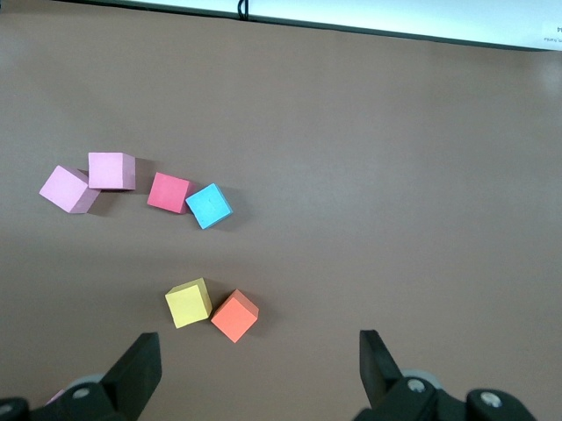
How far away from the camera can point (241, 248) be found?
66.1 centimetres

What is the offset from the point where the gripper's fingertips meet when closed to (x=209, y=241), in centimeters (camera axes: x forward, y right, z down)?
(49.5, -13.2, -0.2)

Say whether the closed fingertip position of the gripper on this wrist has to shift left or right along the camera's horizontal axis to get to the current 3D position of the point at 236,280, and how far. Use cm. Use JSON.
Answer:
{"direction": "left", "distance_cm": 7.9}

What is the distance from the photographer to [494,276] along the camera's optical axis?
68.3cm

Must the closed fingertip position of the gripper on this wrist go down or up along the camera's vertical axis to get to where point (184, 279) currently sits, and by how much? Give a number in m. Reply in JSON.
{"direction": "down", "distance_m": 0.071}

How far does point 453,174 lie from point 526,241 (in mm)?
205

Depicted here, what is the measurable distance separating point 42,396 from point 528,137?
1082 millimetres

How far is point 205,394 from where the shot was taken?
0.656 metres

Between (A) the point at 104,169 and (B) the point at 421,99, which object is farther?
(B) the point at 421,99

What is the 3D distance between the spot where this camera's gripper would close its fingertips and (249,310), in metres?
0.460

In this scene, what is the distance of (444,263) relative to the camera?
67.9cm

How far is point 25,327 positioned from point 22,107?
1.379ft

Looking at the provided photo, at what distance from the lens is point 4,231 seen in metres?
0.640

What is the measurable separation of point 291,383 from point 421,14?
777mm

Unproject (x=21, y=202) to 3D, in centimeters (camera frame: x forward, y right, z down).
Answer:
(64.2, -49.9, -1.9)

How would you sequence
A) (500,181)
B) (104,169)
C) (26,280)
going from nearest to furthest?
1. (104,169)
2. (26,280)
3. (500,181)

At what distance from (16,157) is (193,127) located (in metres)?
0.341

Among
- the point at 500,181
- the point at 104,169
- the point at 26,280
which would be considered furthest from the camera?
the point at 500,181

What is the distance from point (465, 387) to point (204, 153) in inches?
27.57

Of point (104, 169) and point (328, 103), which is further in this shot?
point (328, 103)

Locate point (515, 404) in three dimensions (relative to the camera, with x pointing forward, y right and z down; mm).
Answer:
(94, 65, 54)

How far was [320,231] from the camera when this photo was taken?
0.668 meters

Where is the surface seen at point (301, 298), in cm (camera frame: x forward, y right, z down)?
(66.6, 3.6, 17.0)

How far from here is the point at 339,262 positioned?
26.36 inches

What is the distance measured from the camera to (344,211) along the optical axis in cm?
67.1

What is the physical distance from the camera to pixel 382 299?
67.3 centimetres
